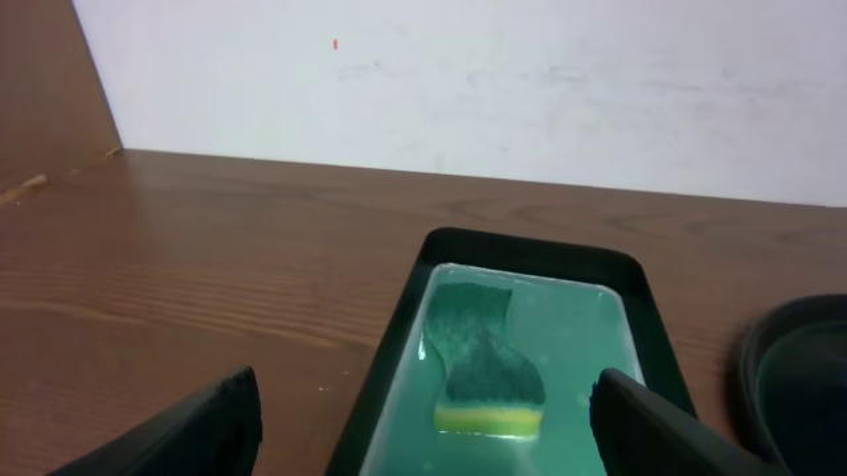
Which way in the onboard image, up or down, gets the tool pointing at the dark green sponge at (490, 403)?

down

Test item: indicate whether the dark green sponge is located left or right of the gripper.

right

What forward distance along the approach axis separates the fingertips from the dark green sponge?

about 11.2 cm

